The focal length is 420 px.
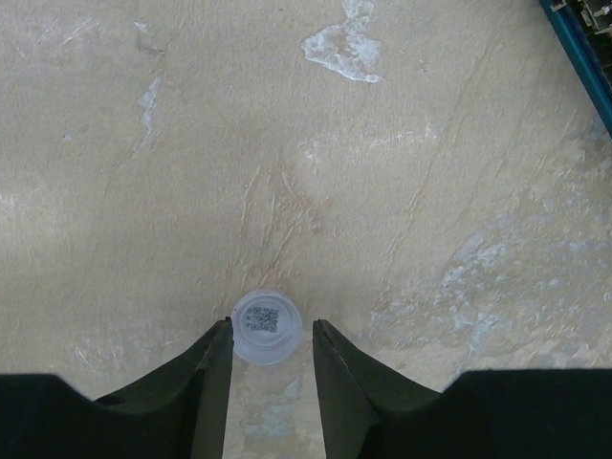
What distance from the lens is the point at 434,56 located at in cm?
17.2

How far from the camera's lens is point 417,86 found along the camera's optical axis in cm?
17.3

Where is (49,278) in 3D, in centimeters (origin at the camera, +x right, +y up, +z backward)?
(-11.0, -2.1, -16.9)

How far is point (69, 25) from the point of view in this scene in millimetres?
156

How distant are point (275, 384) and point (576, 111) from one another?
0.17m

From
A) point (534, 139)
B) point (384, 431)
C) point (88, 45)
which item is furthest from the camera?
point (534, 139)

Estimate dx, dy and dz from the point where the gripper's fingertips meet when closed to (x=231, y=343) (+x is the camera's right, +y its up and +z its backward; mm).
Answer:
(-17, -7, -17)

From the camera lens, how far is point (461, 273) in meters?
0.19

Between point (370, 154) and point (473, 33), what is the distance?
0.06 m

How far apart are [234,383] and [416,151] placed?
0.423 ft

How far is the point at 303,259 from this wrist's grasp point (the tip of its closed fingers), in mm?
43

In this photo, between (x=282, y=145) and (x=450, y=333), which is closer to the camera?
(x=282, y=145)

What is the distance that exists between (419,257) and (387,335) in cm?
3.8

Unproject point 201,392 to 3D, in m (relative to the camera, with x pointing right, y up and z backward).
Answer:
(-0.024, -0.038, -0.093)

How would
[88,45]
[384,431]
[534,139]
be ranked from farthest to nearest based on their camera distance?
1. [534,139]
2. [88,45]
3. [384,431]

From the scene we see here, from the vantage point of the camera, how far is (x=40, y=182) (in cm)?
16.3

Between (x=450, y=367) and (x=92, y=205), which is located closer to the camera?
(x=92, y=205)

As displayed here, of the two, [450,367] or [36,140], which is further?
[450,367]

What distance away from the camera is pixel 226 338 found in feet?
0.46

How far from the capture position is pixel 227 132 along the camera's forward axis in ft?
0.55

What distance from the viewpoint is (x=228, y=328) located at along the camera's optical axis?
146 millimetres

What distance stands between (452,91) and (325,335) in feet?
0.37

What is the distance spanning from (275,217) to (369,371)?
0.09m

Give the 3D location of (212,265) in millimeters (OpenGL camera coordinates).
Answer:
(-40, -15, -175)

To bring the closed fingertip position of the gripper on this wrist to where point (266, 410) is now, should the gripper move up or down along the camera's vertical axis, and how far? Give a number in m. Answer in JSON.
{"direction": "down", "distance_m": 0.045}

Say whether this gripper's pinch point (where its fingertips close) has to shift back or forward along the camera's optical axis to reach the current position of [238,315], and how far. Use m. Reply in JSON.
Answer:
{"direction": "forward", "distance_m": 0.033}

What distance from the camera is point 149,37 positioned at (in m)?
0.16
